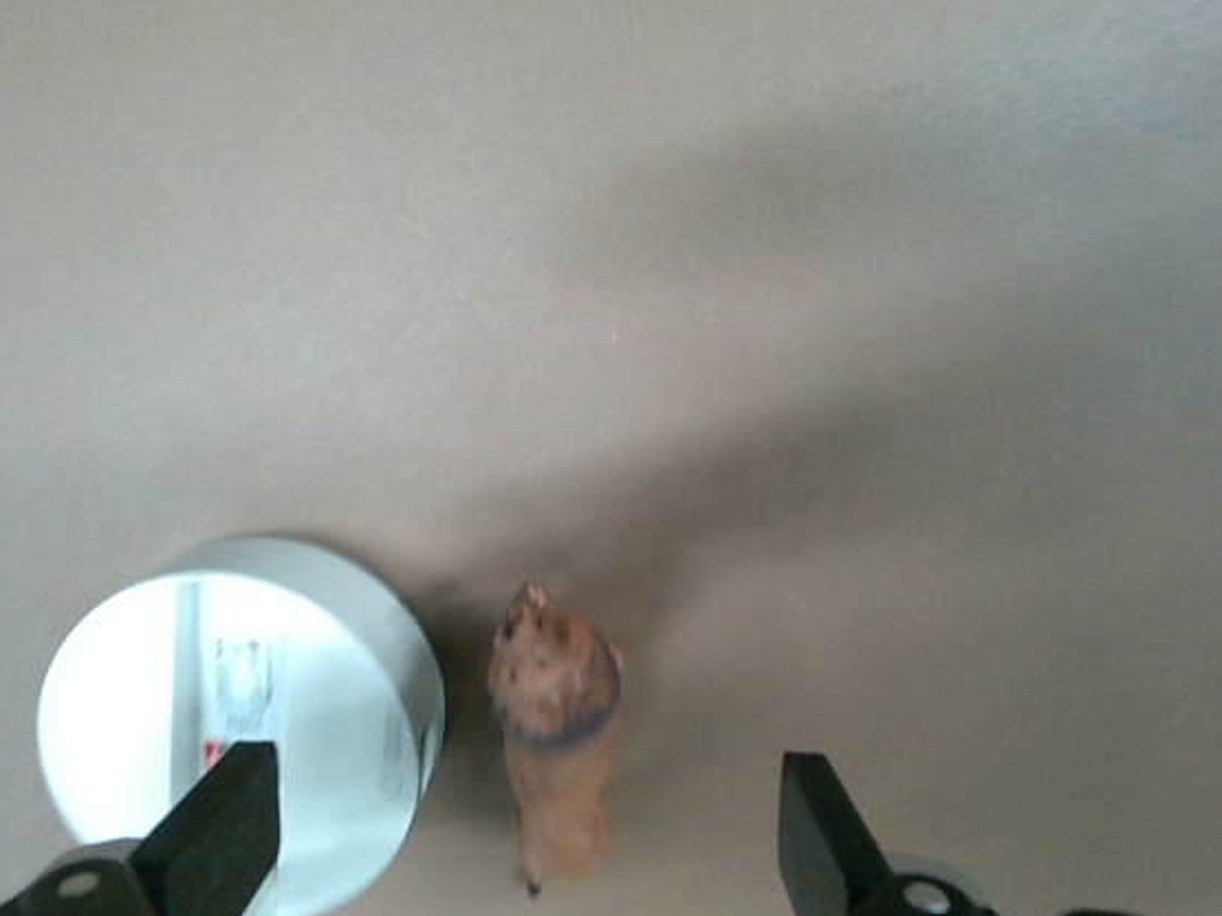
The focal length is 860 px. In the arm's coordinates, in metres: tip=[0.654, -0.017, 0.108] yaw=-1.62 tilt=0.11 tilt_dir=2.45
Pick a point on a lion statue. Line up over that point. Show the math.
Lion statue: at (560, 743)
Where the gripper would land: (549, 715)
Offset right in the picture ≈ 0.001 m
Offset up in the picture ≈ -0.009 m
Picture right, in the arm's axes = (cos(yaw), sin(yaw)) = (cos(-1.62), sin(-1.62)) = (-0.049, -0.999)
Picture up, in the arm's axes = (-sin(yaw), cos(yaw)) = (0.999, -0.049)
Move = offset right × picture right + offset up × picture up = 0.001 × (-0.049, -0.999) + (-0.009) × (0.999, -0.049) = (-0.009, -0.001) m
Target = tip + move = (0.654, -0.017) + (-0.009, -0.001) = (0.645, -0.018) m
Distance to move = √((-0.009)² + (-0.001)²) = 0.009 m
Lined up to begin with (within 0.02 m)? 0.009 < 0.02, so yes
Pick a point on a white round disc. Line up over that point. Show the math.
White round disc: at (331, 732)
Where the gripper would land: (549, 715)
Offset right in the picture ≈ -0.070 m
Offset up in the picture ≈ -0.026 m
Picture right, in the arm's axes = (cos(yaw), sin(yaw)) = (cos(-1.62), sin(-1.62)) = (-0.049, -0.999)
Picture up, in the arm's axes = (-sin(yaw), cos(yaw)) = (0.999, -0.049)
Move = offset right × picture right + offset up × picture up = -0.070 × (-0.049, -0.999) + (-0.026) × (0.999, -0.049) = (-0.023, 0.071) m
Target = tip + move = (0.654, -0.017) + (-0.023, 0.071) = (0.631, 0.054) m
Distance to move = √((-0.023)² + 0.071²) = 0.075 m
Lined up to begin with (within 0.02 m)? 0.075 ≥ 0.02, so no
